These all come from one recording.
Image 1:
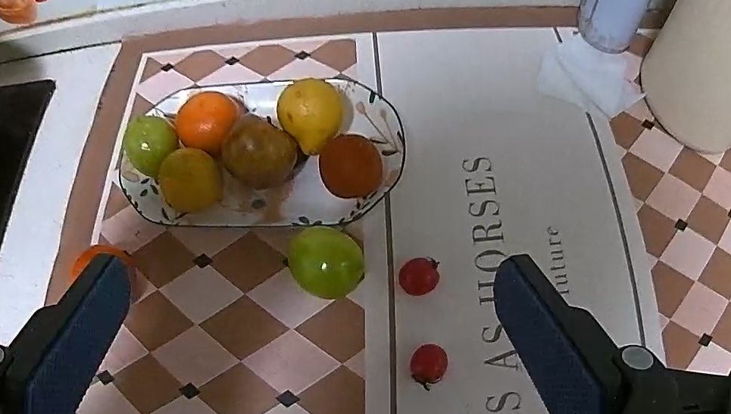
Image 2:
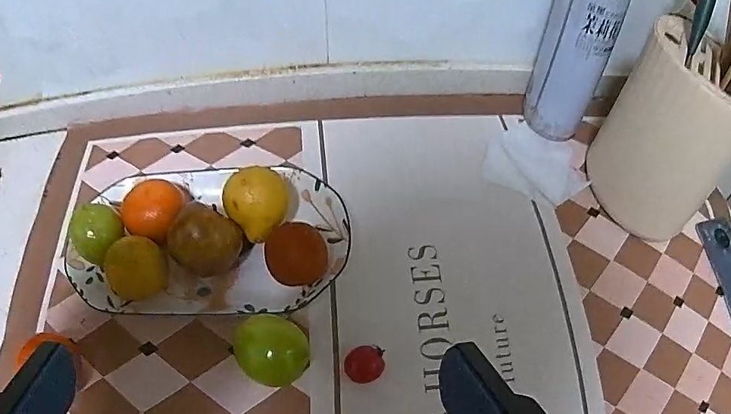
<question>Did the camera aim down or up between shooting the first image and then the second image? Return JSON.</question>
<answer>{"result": "up"}</answer>
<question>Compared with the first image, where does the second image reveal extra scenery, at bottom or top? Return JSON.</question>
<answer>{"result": "top"}</answer>
